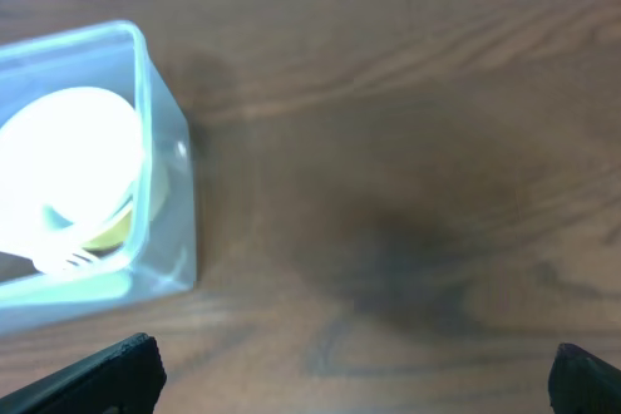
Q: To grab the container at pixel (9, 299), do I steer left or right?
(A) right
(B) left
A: (B)
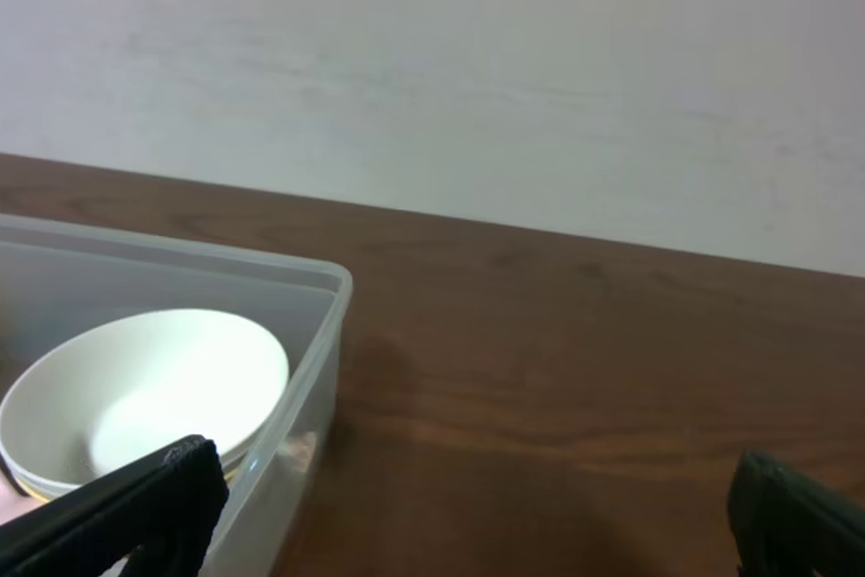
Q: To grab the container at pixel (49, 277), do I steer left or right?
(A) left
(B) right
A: (A)
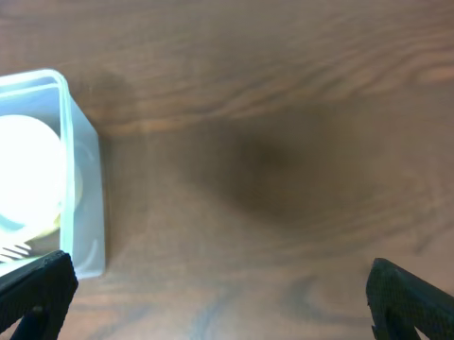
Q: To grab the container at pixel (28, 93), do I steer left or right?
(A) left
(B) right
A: (A)
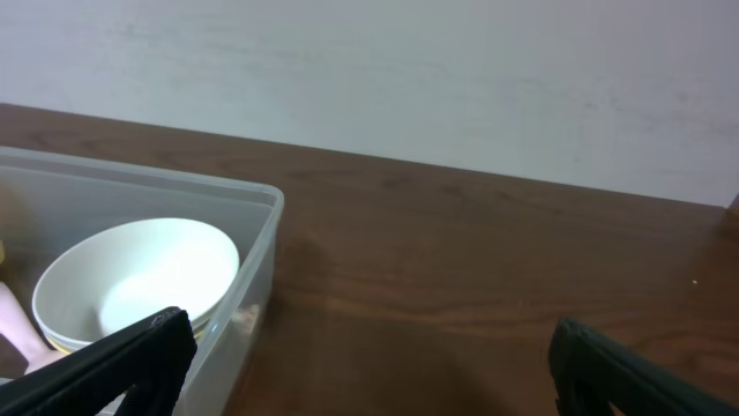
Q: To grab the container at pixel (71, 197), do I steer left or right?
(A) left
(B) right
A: (A)
